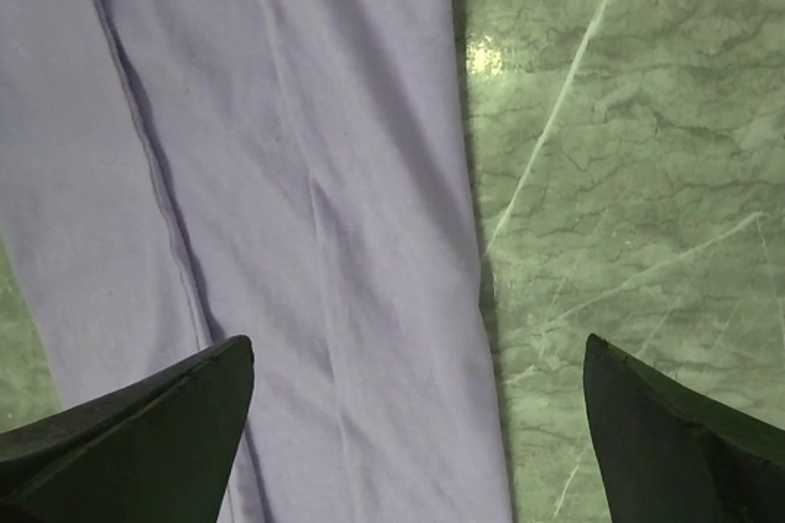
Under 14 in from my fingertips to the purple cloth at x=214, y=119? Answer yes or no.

Yes

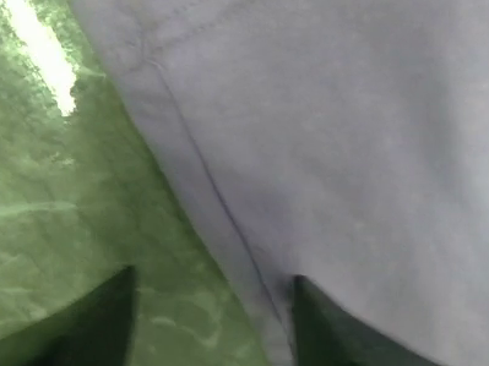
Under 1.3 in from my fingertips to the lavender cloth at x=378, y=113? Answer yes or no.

No

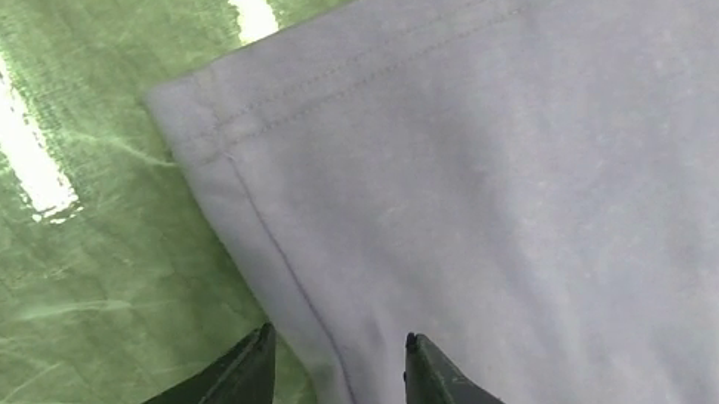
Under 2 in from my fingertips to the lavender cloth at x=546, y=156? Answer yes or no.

No

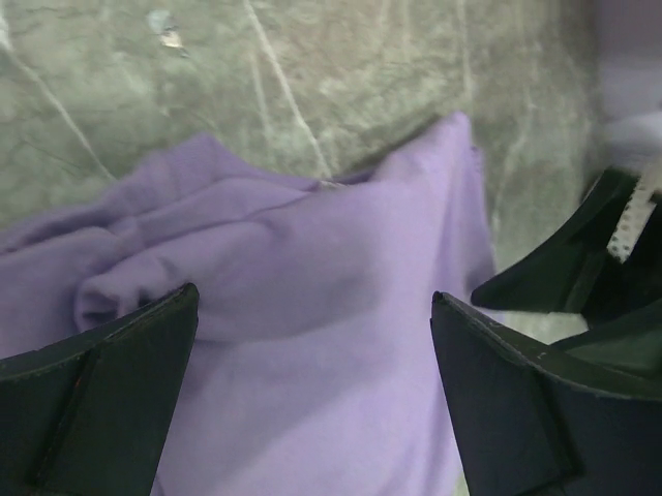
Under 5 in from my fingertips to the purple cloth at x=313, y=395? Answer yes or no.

Yes

